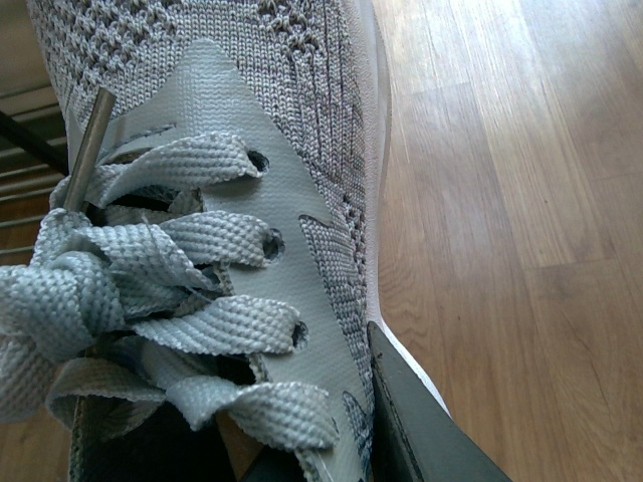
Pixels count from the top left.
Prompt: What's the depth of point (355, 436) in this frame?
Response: ~2.6 in

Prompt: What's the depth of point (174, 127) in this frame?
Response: ~2.9 in

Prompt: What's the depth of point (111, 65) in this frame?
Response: ~3.3 in

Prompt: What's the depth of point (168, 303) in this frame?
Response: ~2.6 in

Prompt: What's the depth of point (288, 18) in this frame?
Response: ~3.4 in

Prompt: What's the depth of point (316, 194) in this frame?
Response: ~3.1 in

